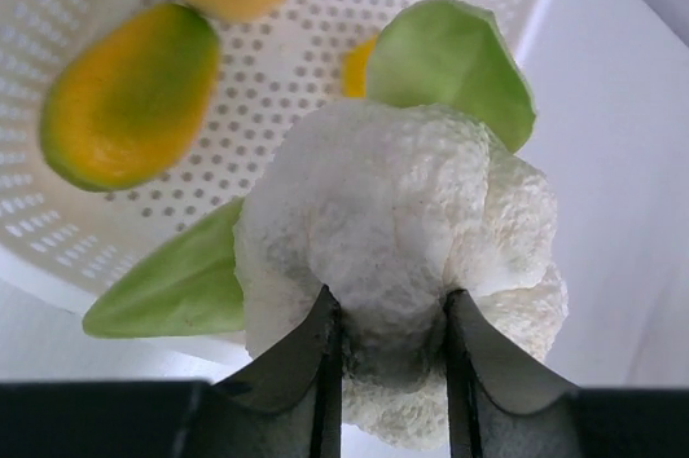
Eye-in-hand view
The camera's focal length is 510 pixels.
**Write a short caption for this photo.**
A robot gripper holds a cauliflower above a white basket of produce.

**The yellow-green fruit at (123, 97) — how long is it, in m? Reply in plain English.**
A ruler laid along the yellow-green fruit at (123, 97) would read about 0.109 metres.

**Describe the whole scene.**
Two dark gripper fingers reach in from the bottom and grasp a whitish cauliflower with pale green leaves. Behind it is a white perforated basket holding yellow and green produce, all on a pale surface.

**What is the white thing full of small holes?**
A plastic basket or colander

